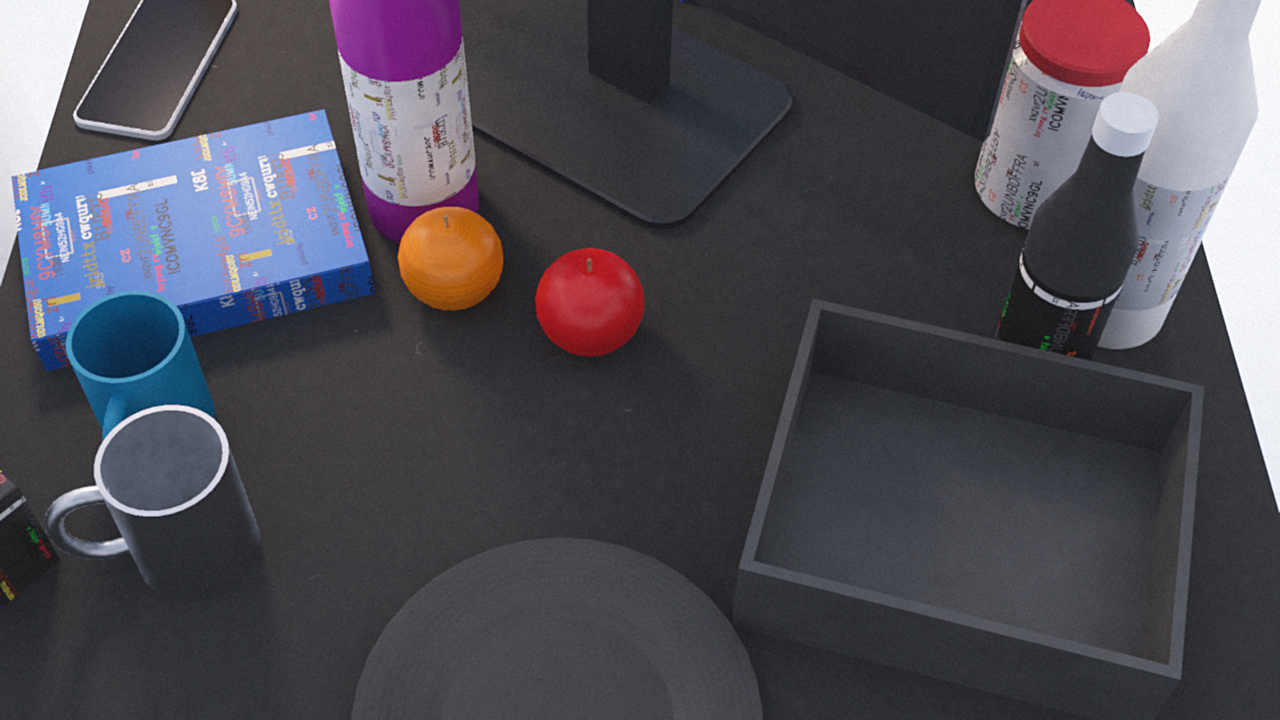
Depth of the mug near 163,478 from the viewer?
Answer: Approximately 90.4 cm.
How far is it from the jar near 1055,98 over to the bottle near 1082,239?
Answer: Approximately 14.6 cm.
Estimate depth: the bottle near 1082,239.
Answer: Approximately 86.2 cm.
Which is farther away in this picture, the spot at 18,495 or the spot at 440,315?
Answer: The spot at 440,315.
